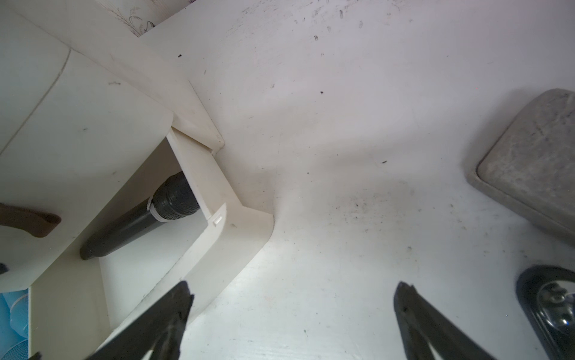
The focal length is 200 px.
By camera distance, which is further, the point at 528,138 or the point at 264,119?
the point at 264,119

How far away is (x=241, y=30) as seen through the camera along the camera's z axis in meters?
0.319

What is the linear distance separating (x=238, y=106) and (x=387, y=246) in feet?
0.775

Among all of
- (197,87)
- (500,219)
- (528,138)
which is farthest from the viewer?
(197,87)

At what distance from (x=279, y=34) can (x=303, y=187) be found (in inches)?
8.35

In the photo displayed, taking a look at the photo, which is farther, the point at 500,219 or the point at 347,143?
the point at 347,143

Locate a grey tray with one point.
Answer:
(529, 161)

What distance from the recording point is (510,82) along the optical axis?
0.164 metres

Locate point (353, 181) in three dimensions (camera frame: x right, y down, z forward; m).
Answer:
(0.061, 0.002, 0.193)

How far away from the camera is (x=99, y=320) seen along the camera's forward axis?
0.825 ft

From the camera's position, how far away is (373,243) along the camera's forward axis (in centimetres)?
17.3

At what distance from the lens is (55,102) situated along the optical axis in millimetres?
135

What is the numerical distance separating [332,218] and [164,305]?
144 millimetres

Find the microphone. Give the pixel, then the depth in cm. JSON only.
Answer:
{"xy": [137, 224], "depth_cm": 23.7}

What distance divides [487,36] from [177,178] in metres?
0.320

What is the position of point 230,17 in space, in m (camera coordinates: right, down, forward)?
(-0.100, -0.253, 0.340)

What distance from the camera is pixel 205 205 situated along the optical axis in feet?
0.515

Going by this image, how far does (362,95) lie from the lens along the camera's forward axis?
8.32 inches

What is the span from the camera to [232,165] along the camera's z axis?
255 mm
